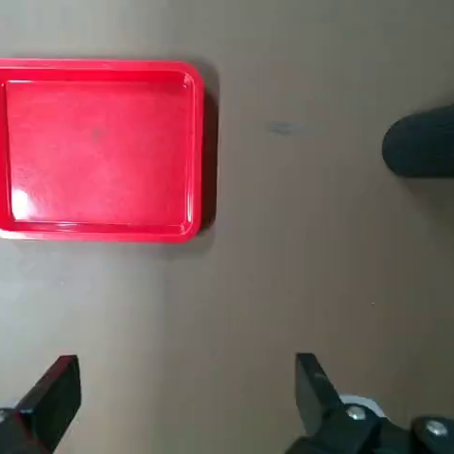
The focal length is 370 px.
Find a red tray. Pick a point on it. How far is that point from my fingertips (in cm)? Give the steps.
Where the fingertips would meet: at (190, 356), depth ≈ 15.6 cm
Red tray: at (92, 142), depth ≈ 56.5 cm
Forward = object depth - fingertip depth = 56.5 - 15.6 = 40.9 cm
Right of the fingertips ≈ -17.4 cm
Down from the fingertips ≈ -18.8 cm
Total distance = √(forward² + right² + down²) = √(40.9² + (-17.4)² + (-18.8)²) = 48.3 cm
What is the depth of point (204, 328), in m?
0.611
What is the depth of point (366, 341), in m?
0.612
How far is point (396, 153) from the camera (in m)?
0.527
